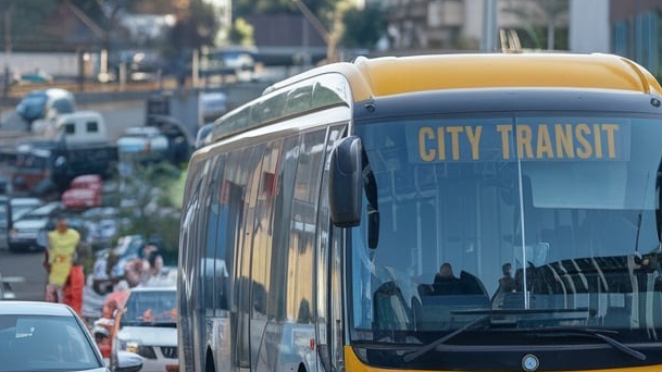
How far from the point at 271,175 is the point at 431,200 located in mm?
3585

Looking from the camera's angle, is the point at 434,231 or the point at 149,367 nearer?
the point at 434,231

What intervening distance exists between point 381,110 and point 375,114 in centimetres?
5

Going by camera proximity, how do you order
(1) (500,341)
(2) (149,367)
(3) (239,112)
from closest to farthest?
(1) (500,341) → (3) (239,112) → (2) (149,367)

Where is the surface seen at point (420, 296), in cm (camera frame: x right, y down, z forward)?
(57, 71, 1416)

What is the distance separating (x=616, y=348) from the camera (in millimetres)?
14046

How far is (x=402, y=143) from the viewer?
14.6m

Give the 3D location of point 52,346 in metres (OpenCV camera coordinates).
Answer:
(-2.04, 1.17, 16.20)

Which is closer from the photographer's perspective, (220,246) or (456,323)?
(456,323)

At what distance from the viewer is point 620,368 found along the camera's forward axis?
1407 cm

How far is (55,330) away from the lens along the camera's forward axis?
53.8ft

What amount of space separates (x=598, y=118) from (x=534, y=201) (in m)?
0.79

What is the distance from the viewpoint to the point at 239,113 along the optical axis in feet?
67.6

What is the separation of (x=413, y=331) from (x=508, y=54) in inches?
95.2

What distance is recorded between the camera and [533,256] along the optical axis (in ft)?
46.1

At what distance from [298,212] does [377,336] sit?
90.4 inches

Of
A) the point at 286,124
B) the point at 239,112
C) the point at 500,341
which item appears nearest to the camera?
the point at 500,341

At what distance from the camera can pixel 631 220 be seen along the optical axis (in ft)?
46.6

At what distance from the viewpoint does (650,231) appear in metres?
14.2

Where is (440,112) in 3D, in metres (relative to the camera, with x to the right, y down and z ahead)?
(0.73, -0.49, 14.66)

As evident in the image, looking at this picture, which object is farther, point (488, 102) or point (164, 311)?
point (164, 311)

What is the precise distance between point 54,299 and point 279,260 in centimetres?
2279

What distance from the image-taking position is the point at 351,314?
1425 centimetres
